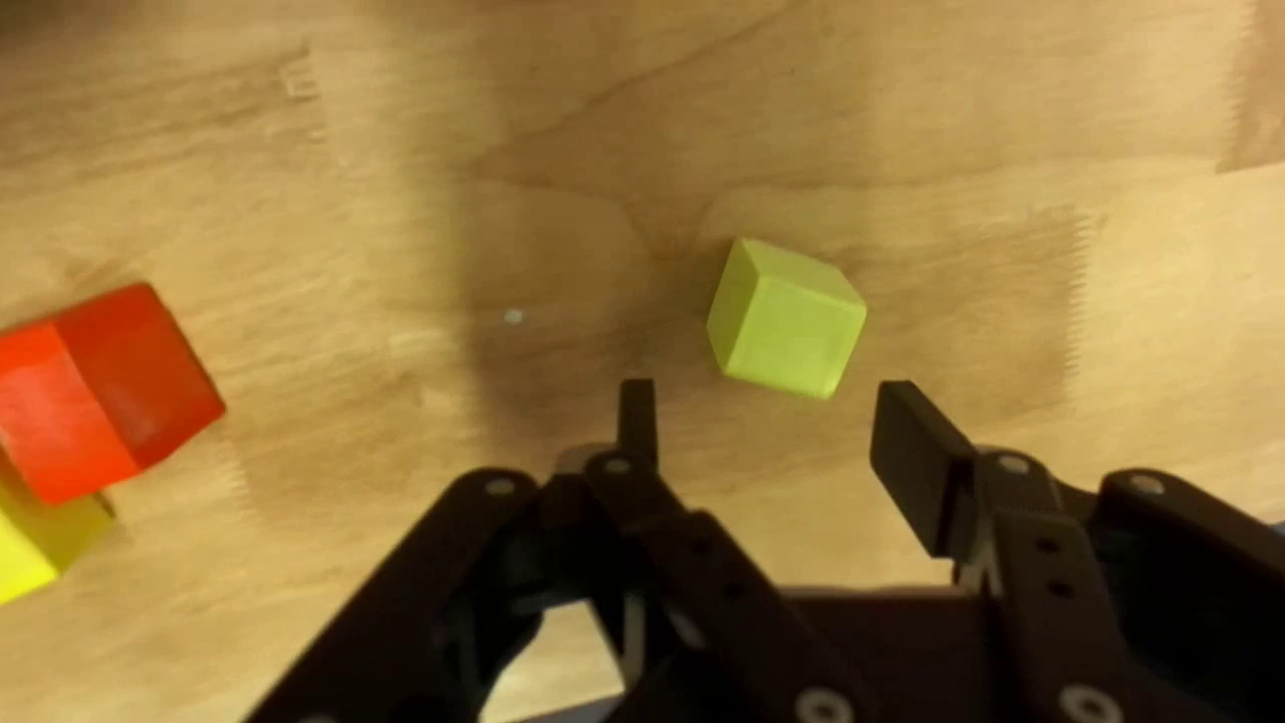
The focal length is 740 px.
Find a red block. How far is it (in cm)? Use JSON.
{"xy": [108, 395], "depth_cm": 17.2}
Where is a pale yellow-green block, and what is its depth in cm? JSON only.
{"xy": [46, 533], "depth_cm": 18.6}
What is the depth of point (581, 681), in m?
0.263
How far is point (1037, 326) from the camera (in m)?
0.245
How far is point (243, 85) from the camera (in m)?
0.180
